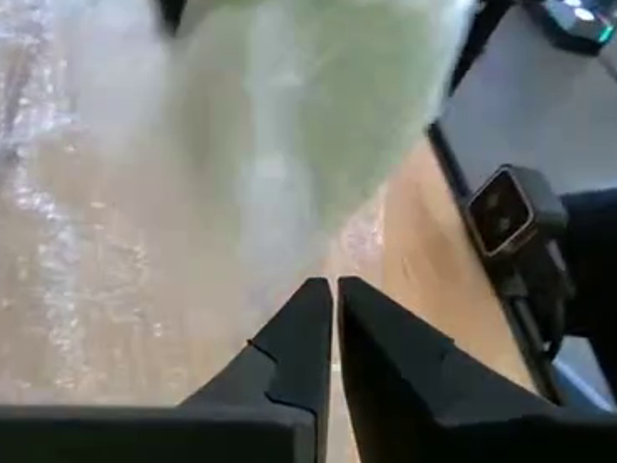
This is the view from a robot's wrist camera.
**which of the surface at 91,296 and the surface at 612,162 does the camera see from farther away**
The surface at 612,162.

**The surface at 42,183 is how far from the camera?**
27.6 cm.

**Am I right that the surface at 582,22 is closer to the camera than the surface at 20,161, or not?**
No.

**Distance from camera to the surface at 15,184: does it exceed 44 cm?**
No.

**The surface at 66,391 is how far from the camera?**
21.7 cm.

**From the surface at 15,184, how far is the surface at 42,183?**
1.3 cm.

